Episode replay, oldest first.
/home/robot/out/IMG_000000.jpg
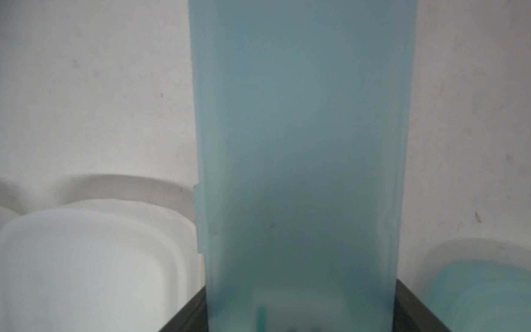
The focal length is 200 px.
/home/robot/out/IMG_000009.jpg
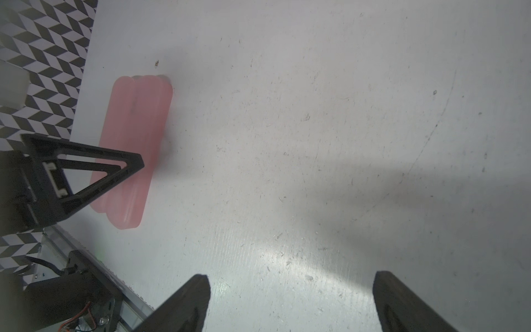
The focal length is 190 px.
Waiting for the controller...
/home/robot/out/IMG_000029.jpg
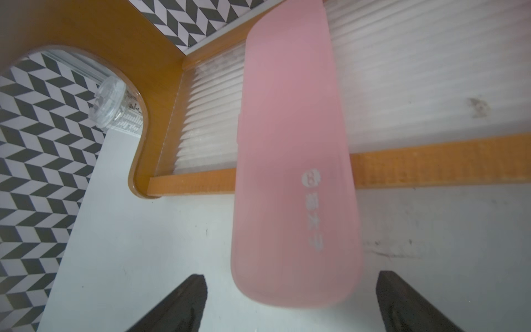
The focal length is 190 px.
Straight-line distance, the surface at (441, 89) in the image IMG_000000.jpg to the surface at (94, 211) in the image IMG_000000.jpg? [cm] About 15.9 centimetres.
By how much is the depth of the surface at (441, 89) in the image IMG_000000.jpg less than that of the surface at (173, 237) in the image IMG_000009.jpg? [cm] 15.0 centimetres.
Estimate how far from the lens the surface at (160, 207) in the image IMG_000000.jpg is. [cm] About 9.6 centimetres.
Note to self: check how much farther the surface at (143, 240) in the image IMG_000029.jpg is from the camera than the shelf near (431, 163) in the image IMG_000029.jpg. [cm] About 12.2 centimetres.
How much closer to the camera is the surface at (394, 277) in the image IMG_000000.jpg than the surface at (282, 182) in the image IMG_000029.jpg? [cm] 3.7 centimetres.
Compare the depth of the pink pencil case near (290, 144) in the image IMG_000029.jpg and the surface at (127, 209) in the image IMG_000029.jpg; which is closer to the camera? The pink pencil case near (290, 144) in the image IMG_000029.jpg.
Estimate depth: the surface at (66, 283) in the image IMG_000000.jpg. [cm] About 10.4 centimetres.
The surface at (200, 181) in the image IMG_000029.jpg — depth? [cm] About 17.2 centimetres.
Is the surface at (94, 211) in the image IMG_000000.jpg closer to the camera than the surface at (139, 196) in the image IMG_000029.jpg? Yes.
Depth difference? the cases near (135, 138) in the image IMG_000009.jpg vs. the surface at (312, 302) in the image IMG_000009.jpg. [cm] About 12.1 centimetres.
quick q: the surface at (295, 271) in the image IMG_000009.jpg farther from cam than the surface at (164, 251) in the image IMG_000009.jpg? No.
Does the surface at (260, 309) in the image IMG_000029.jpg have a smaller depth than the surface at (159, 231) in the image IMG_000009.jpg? Yes.
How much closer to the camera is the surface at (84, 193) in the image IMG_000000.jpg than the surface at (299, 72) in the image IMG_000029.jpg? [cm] 4.2 centimetres.
